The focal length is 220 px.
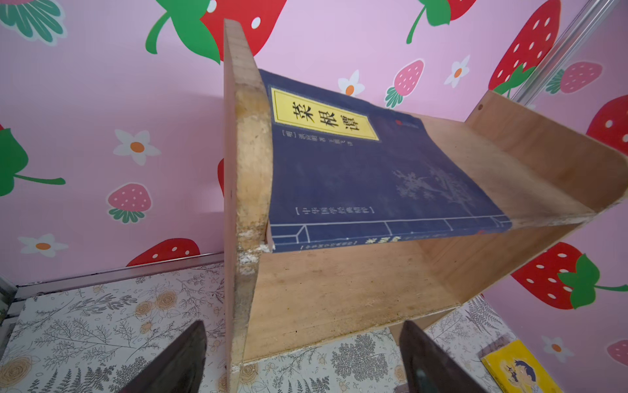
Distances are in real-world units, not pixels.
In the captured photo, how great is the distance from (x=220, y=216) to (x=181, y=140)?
0.192 m

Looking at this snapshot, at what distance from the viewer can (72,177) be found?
13.88 inches

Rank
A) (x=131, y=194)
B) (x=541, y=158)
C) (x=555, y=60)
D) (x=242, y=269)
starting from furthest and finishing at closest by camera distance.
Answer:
(x=555, y=60) > (x=131, y=194) > (x=541, y=158) > (x=242, y=269)

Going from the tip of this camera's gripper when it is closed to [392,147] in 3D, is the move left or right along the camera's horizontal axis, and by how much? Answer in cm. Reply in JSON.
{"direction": "right", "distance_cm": 7.5}

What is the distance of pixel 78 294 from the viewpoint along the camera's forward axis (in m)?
0.441

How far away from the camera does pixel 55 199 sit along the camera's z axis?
0.364m

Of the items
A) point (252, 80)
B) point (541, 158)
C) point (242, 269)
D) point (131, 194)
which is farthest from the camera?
point (131, 194)

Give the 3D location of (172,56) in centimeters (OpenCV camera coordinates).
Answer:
(-18.2, -19.3, 30.2)

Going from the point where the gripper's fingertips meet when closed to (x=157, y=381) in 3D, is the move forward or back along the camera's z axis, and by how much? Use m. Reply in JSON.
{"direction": "back", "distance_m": 0.031}

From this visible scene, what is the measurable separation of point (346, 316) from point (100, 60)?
45.8 centimetres

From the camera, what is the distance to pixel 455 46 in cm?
45.1

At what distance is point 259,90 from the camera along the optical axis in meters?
0.098

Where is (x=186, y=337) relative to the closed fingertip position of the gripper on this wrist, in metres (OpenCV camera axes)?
(-0.043, -0.006, -0.013)

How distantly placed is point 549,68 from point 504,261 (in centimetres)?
57.4

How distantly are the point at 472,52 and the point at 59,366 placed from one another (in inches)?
37.88

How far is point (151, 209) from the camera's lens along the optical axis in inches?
17.43

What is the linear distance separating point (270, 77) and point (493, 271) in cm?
41.1

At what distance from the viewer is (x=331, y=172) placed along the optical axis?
13.9cm

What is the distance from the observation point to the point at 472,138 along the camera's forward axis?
0.325 meters

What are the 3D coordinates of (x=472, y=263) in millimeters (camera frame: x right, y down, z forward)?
(283, 89, 369)

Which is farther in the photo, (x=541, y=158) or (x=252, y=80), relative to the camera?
(x=541, y=158)

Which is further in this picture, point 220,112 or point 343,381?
point 343,381

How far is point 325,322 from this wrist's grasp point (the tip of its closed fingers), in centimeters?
23.8

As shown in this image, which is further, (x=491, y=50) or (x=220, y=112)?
(x=491, y=50)

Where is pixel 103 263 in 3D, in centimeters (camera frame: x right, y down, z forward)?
(-44.3, 11.6, 48.3)

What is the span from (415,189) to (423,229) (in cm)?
3.7

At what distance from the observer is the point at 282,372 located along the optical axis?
43.7cm
